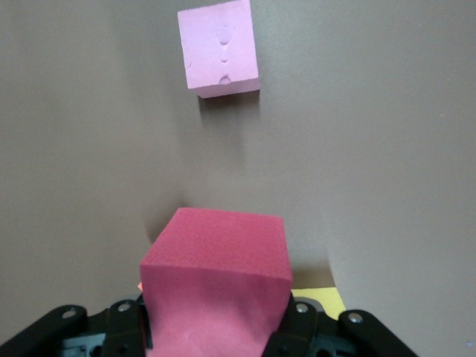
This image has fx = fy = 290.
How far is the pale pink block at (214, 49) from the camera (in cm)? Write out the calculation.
True size ≈ 5.9 cm
Edges: (183, 54), (254, 44)
Size in pixels = √((254 − 183)² + (54 − 44)²) = 72 px
Depth = focal length × true size ÷ size in pixels = 290 × 5.9 ÷ 72 = 23.8 cm
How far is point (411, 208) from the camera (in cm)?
30.2
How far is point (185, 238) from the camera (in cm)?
12.9
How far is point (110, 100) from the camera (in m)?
0.307
